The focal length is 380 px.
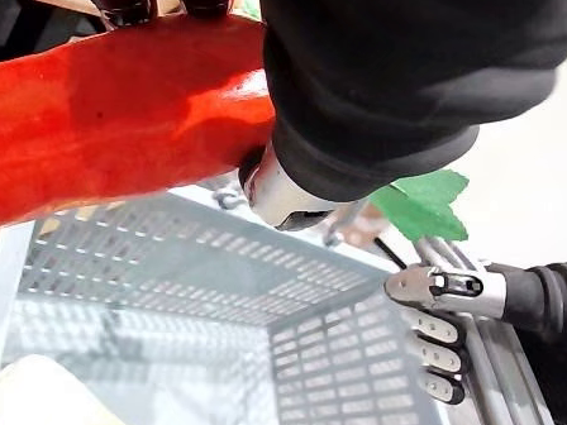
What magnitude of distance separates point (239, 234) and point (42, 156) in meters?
0.217

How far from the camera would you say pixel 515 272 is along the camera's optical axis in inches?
7.43

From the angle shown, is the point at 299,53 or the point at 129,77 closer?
the point at 299,53

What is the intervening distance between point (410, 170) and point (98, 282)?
0.317 metres

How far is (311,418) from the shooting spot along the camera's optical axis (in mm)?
398

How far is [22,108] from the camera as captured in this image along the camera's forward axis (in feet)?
0.279

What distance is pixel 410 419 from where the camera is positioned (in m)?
0.330

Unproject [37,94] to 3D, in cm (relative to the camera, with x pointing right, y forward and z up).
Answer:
(-5.9, 8.7, 2.8)

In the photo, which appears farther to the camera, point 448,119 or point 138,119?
point 138,119

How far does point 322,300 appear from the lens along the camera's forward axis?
1.377 ft

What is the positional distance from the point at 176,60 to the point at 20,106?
42 mm

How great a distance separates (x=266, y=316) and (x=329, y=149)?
0.394 m

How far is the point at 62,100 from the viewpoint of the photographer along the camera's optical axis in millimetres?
88

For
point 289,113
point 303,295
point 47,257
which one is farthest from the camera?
point 303,295

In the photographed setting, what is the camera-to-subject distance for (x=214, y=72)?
0.111 metres

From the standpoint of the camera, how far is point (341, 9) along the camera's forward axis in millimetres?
54

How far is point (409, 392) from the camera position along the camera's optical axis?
33.7 cm

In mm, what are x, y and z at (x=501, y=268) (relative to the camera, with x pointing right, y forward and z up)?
(103, 190, -26)

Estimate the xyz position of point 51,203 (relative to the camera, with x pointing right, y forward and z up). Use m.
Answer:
(-0.059, 0.094, 0.002)

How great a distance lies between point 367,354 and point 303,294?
0.273 feet

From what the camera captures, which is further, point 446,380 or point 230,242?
point 230,242

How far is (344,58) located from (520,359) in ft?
0.612

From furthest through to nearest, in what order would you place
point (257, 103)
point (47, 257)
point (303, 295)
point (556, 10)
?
point (303, 295) > point (47, 257) > point (257, 103) > point (556, 10)
